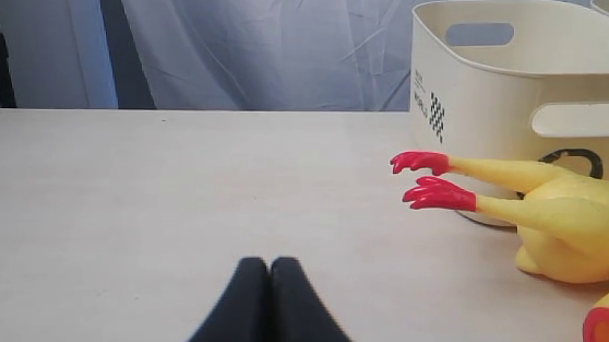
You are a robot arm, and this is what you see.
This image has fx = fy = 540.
The red feet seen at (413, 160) doesn't move. Which way, right or left, does the small rubber chicken need to travel in the image to reach it?
left
Up or down in the image: which way must the small rubber chicken move to reach the red feet?
up
Is it true that advancing the gripper 400 millimeters would make its fingertips overshoot the small rubber chicken? Write 1 for yes and 0 for no.
1
